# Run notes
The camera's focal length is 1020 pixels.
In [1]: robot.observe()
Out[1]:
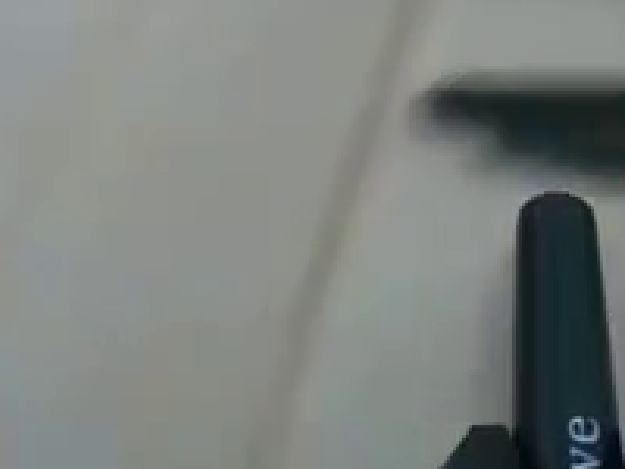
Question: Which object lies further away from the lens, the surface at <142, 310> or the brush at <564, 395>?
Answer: surface at <142, 310>

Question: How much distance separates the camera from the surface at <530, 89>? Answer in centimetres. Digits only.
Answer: 15.1

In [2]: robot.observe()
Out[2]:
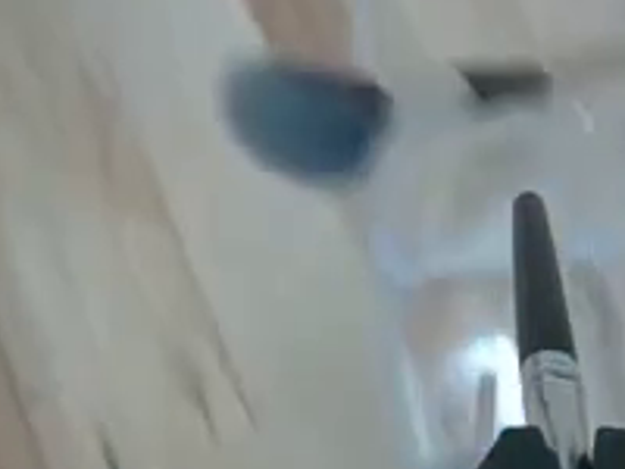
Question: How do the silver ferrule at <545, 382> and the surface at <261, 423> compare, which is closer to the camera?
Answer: silver ferrule at <545, 382>

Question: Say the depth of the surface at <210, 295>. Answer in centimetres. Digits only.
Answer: 28.5

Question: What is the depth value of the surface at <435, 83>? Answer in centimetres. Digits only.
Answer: 30.3

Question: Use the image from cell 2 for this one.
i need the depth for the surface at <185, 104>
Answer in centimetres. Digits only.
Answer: 30.8

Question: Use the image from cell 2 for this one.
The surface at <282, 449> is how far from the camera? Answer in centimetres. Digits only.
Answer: 26.7

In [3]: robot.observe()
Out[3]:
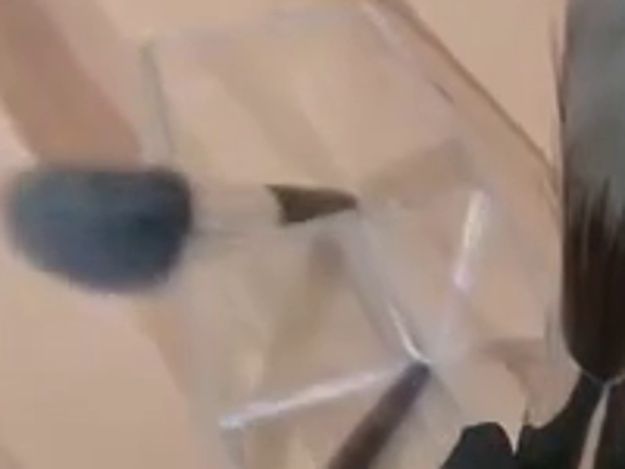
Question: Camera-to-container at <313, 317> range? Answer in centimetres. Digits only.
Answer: 28.2

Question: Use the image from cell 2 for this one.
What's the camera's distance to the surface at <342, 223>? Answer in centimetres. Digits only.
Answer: 29.0

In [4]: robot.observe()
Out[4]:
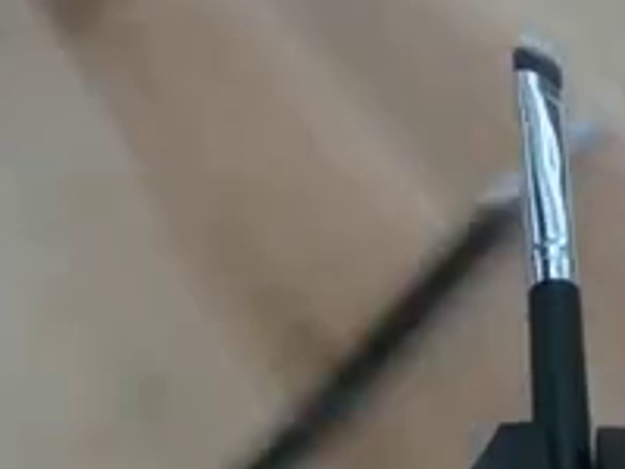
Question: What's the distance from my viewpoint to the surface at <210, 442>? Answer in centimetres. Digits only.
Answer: 16.1

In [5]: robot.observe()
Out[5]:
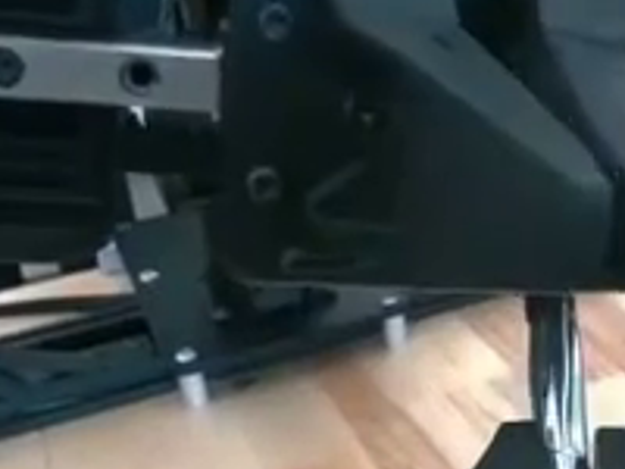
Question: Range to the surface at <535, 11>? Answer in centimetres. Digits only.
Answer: 15.1

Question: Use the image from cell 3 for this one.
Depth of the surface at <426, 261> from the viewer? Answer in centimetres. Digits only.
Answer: 29.2

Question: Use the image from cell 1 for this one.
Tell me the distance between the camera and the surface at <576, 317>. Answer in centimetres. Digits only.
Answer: 10.9

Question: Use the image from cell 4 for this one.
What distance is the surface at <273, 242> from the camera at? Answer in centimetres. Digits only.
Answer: 19.0

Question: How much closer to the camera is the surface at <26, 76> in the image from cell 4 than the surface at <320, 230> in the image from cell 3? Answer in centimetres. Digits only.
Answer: 6.3

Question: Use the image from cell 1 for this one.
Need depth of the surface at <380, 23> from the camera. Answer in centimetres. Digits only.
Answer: 16.3

